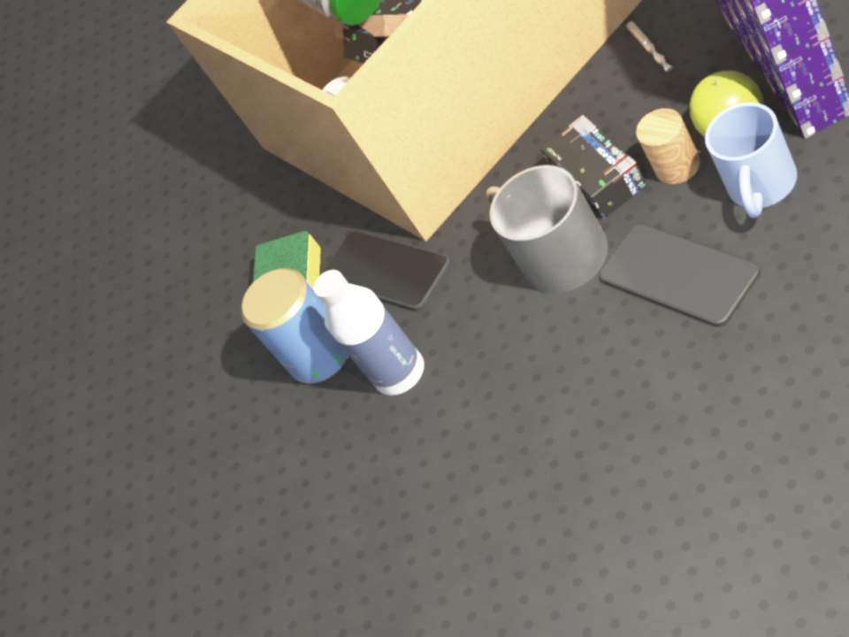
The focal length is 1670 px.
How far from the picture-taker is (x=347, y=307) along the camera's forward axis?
1584 mm

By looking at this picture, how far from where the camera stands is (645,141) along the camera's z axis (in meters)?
1.64

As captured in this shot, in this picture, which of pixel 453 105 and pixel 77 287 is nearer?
pixel 453 105

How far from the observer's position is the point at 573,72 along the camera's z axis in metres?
1.82

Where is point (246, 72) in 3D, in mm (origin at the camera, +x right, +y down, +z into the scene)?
(-186, -257, 1745)

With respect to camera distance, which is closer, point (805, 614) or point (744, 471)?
point (805, 614)

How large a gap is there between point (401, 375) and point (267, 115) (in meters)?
0.36

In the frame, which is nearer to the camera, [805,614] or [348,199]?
[805,614]

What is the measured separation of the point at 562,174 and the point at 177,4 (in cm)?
79.3

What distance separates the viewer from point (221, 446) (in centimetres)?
173.6

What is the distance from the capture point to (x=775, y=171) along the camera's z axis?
1582 mm

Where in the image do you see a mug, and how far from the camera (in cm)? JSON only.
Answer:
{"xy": [538, 212], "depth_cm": 169.2}

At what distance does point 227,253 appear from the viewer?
1.90 m

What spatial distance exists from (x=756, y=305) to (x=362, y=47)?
21.06 inches

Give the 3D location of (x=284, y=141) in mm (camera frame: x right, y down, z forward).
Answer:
(-157, -198, 1876)

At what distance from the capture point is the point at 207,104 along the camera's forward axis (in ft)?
6.79

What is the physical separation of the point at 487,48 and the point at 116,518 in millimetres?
621

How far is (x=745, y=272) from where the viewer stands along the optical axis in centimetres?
156.9

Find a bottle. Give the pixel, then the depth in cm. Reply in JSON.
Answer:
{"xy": [369, 334], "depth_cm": 160.3}
